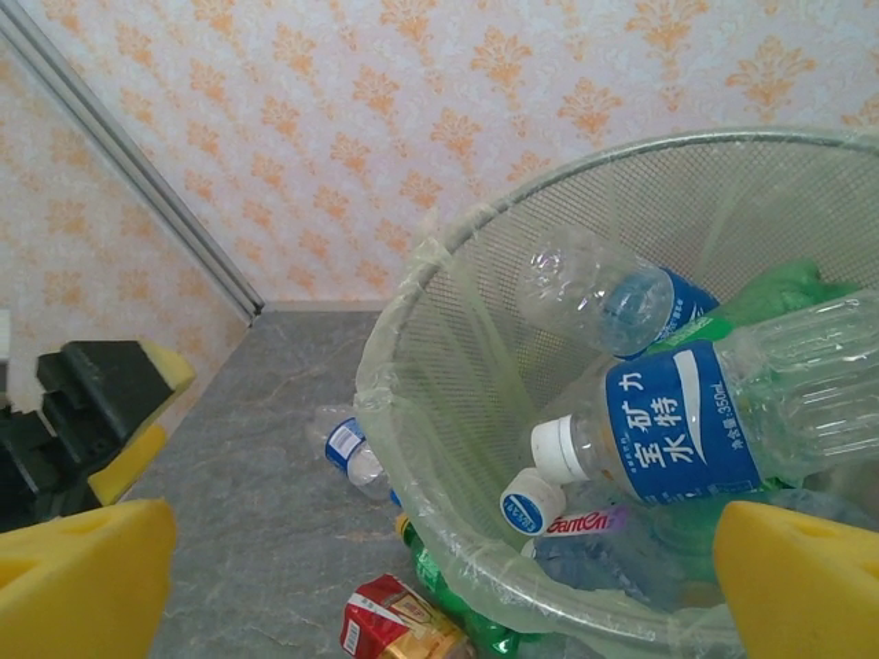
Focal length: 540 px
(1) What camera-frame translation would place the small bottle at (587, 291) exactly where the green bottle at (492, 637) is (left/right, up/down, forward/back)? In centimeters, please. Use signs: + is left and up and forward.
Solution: [4.9, -24.1, 6.7]
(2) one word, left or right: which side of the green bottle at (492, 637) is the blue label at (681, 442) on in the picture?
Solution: right
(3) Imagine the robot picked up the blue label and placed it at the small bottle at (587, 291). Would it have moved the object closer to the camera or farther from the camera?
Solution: farther
